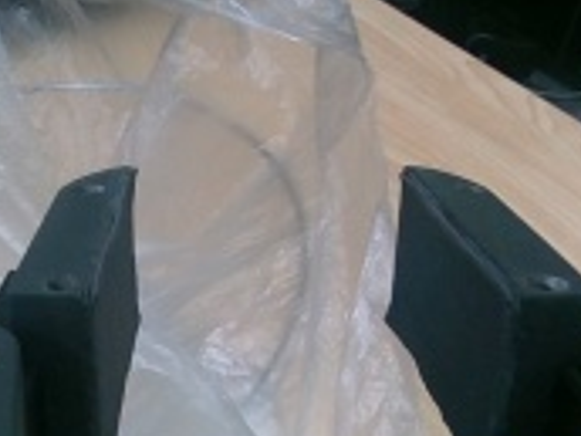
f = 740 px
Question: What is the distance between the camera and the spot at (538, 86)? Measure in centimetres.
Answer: Maybe 158.8 cm.

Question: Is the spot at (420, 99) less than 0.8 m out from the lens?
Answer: yep

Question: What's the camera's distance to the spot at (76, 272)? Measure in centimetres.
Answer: About 7.2 cm.

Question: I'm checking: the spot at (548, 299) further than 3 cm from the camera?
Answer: yep

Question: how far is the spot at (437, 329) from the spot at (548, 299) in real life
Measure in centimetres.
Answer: Around 1.9 cm, point to point.

